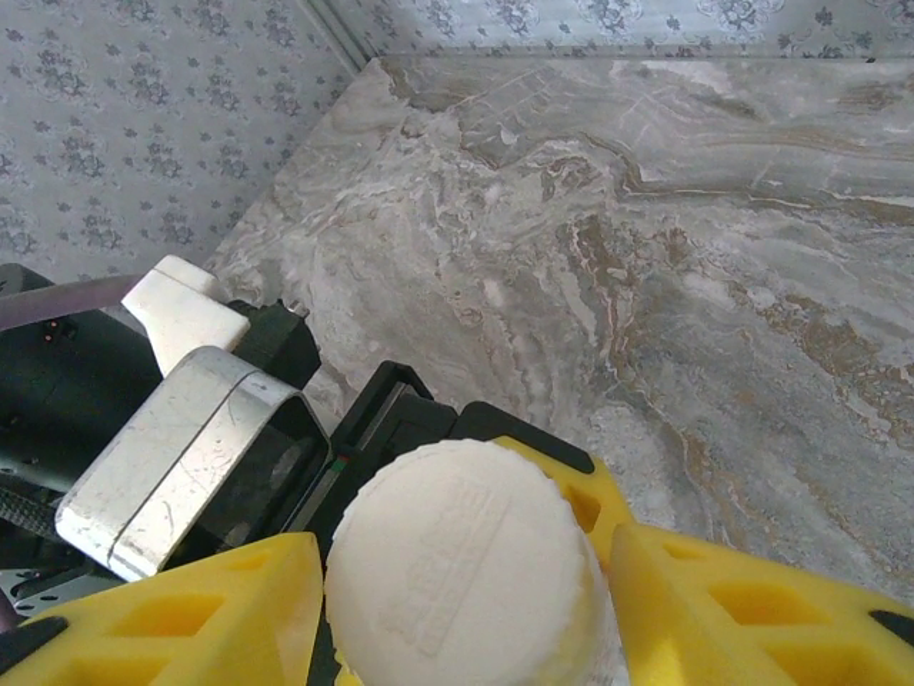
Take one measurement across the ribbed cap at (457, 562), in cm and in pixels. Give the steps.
Physical span: about 4.1 cm
Opposite edges: (326, 562), (597, 562)
Span in pixels = 597 - 326 = 271 px
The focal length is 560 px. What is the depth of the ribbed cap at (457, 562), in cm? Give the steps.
Distance from the camera = focal length * physical span / span in pixels = 560 * 4.1 / 271 = 8.5 cm
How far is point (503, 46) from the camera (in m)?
0.621
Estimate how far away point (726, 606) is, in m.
0.071
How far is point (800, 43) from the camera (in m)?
0.417
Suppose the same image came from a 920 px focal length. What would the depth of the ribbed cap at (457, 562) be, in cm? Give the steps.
Distance from the camera = focal length * physical span / span in pixels = 920 * 4.1 / 271 = 13.9 cm
